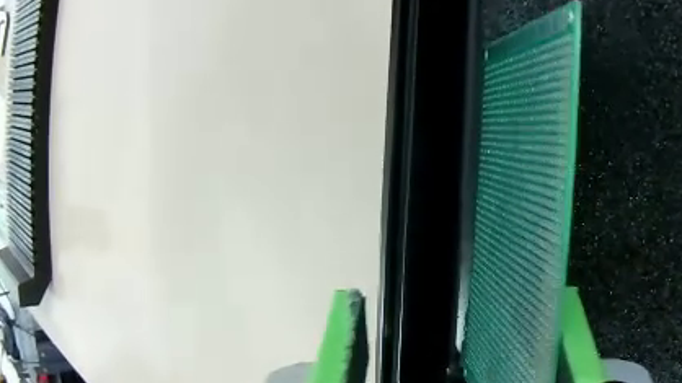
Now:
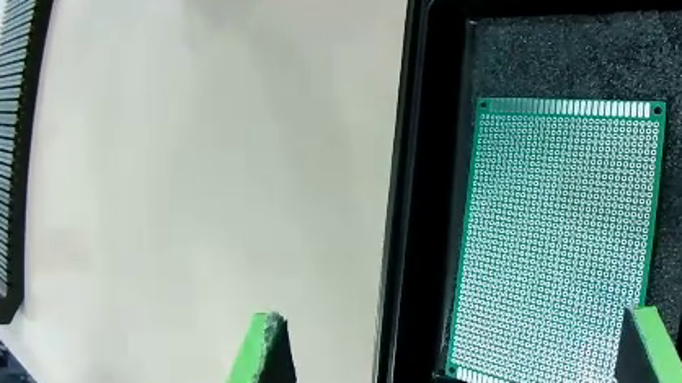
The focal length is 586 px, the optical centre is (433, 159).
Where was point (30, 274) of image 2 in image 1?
[55, 254]
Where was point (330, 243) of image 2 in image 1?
[334, 216]
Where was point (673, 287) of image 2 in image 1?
out of view
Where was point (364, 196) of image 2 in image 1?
[368, 162]
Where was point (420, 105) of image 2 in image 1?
[417, 53]
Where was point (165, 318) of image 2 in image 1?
[178, 298]
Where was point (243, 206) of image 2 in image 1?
[245, 176]
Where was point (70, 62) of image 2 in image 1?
[80, 33]
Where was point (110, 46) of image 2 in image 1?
[114, 13]
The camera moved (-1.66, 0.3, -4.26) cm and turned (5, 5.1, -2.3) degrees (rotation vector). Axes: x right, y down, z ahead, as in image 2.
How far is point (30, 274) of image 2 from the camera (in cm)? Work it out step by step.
In image 1: (55, 254)
Lens distortion: too large to triangulate
Depth by eye ≈ 56.2 cm
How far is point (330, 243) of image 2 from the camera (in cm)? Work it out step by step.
In image 1: (334, 216)
Lens distortion: small
With the camera's turn undone = (334, 216) rotated by (-5, -5.1, 2.3) degrees = (274, 265)
Disparity in x = 274 - 330 = -56 px
Pixels from centre = 274 - 433 = -159 px
Depth = (focal length × move right - pixels from centre × move ahead) / disparity = (586 × (-1.66) - (-159) × (-4.26)) / (-56) = (-972.76 - 677.34) / (-56) = -1650.1 / (-56) = 29.5 cm
